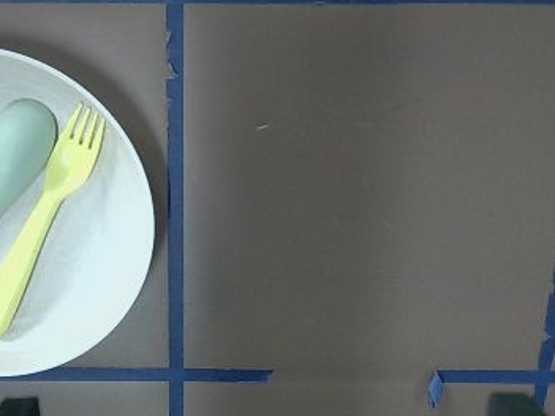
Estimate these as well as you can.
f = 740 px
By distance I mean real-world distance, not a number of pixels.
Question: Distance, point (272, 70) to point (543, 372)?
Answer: The distance from point (272, 70) to point (543, 372) is 10.4 inches.

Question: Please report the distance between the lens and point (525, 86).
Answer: In this image, the depth of point (525, 86) is roughly 17.2 inches.

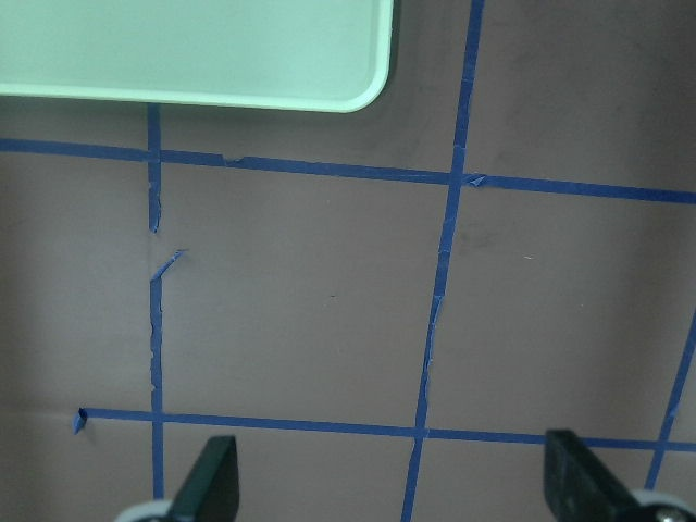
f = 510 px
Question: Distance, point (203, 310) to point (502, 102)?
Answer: The distance from point (203, 310) to point (502, 102) is 11.8 inches.

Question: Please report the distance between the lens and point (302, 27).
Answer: In this image, the depth of point (302, 27) is roughly 14.8 inches.

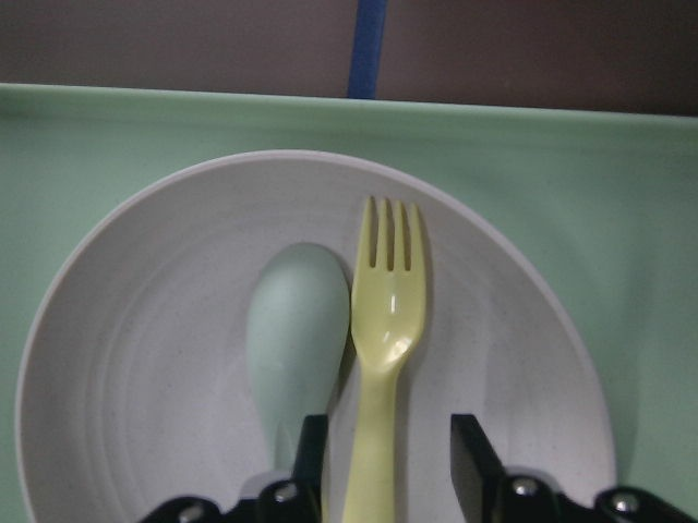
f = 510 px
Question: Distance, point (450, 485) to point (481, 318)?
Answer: The distance from point (450, 485) to point (481, 318) is 2.3 inches.

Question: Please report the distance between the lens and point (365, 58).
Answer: In this image, the depth of point (365, 58) is roughly 7.0 inches.

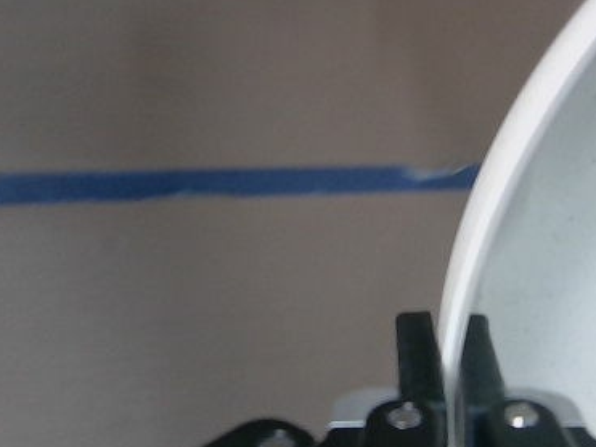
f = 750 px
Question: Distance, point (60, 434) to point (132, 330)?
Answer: The distance from point (60, 434) to point (132, 330) is 1.9 inches.

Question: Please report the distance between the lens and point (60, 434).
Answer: In this image, the depth of point (60, 434) is roughly 10.9 inches.

